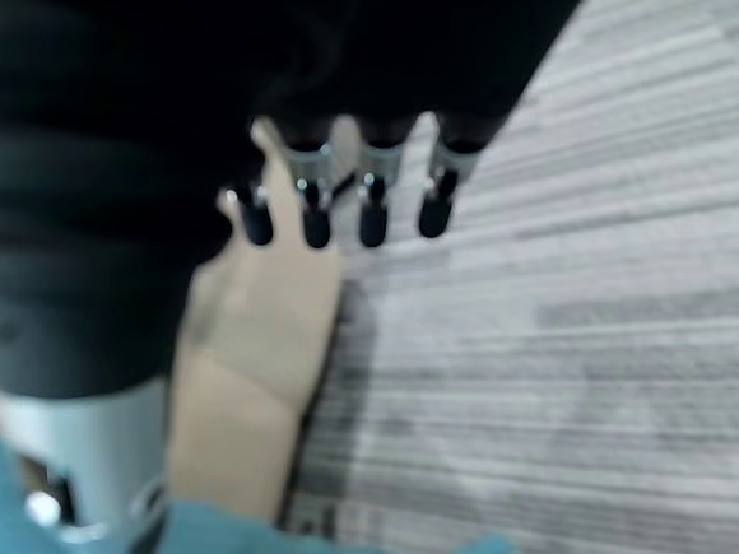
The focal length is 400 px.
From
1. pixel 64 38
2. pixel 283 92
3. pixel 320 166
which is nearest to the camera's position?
pixel 64 38

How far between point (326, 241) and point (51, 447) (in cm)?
12.1

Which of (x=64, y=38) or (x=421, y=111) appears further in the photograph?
(x=421, y=111)

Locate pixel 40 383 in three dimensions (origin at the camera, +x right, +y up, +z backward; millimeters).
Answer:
(-52, -17, -60)

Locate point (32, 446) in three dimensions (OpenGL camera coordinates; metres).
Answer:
(-0.058, -0.029, -0.065)

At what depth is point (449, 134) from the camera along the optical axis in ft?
0.333

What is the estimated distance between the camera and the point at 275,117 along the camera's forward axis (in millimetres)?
81

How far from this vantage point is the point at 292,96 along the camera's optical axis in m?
0.070

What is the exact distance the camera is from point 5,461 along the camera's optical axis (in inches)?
5.47

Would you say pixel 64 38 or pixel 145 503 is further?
pixel 145 503

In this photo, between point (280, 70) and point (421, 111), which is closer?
point (280, 70)

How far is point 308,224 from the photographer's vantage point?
6.38 inches

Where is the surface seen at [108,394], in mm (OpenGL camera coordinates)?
(-44, -20, -65)

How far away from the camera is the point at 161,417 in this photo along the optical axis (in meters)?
0.076

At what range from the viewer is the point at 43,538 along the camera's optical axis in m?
0.131

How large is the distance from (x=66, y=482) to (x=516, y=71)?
0.111 meters

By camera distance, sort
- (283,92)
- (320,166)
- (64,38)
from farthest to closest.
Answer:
1. (320,166)
2. (283,92)
3. (64,38)

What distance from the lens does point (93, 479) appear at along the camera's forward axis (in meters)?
0.071

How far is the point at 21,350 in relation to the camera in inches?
2.26

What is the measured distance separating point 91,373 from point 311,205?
103 mm

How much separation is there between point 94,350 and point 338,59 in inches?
2.31

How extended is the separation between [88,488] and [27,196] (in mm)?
56
